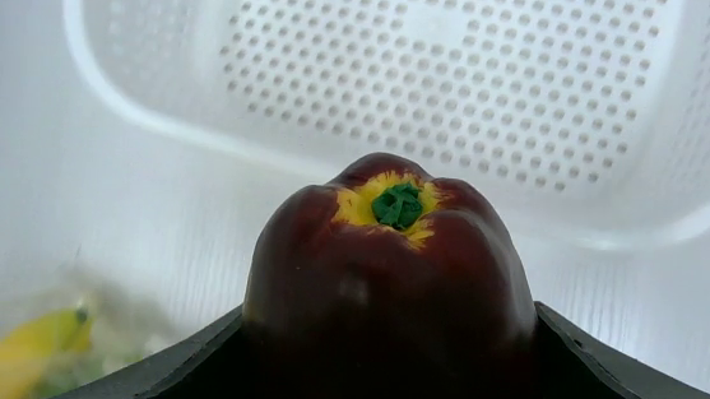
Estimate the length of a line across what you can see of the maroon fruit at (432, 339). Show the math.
Real span: about 6.5 cm
Endpoints: (245, 345), (536, 336)
Span in pixels = sqrt((536 - 245)^2 + (345 - 336)^2) = 291 px
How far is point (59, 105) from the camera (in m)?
0.342
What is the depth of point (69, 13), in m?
0.250
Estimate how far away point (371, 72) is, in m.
0.316
